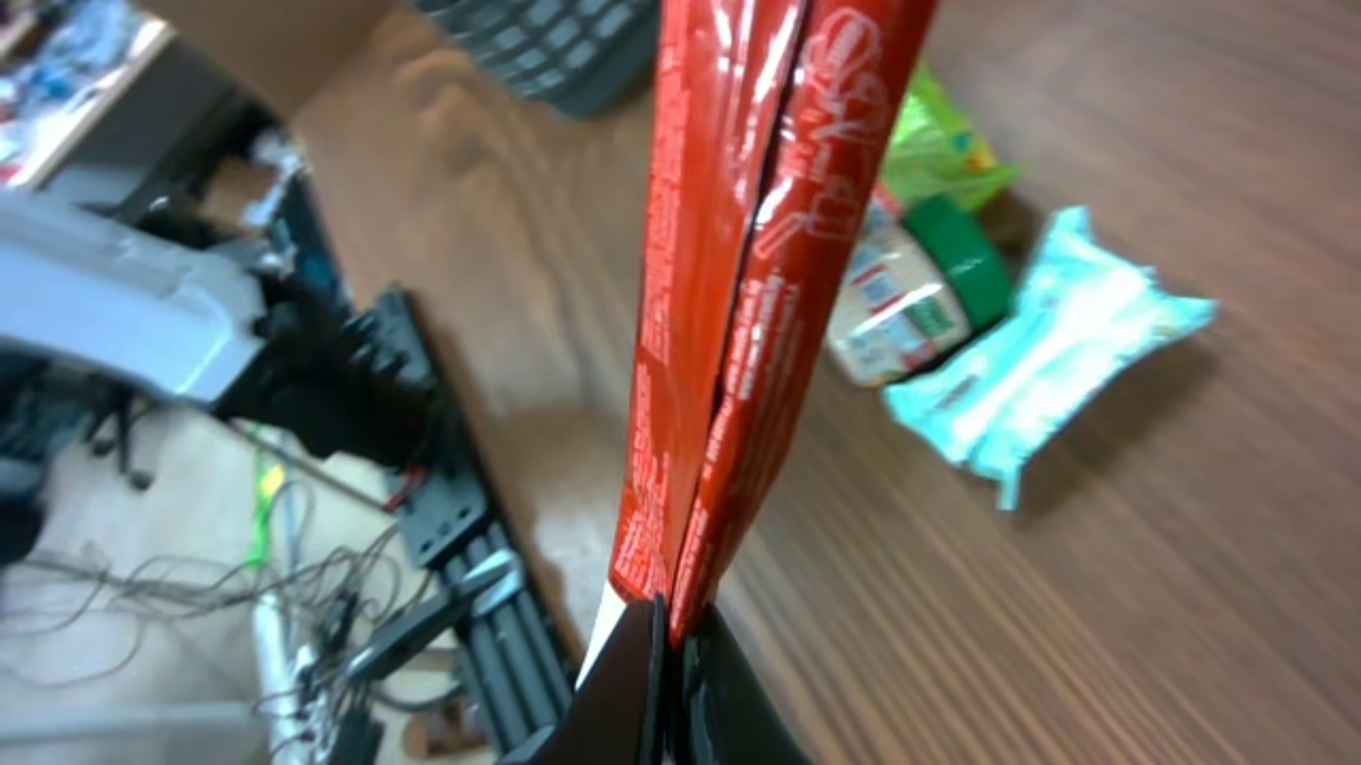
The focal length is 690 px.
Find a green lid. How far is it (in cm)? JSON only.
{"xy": [943, 226], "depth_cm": 30.8}
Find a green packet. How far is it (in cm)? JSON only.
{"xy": [938, 158], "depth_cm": 36.2}
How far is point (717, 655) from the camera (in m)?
0.07
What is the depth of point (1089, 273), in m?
0.30
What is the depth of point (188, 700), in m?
1.72
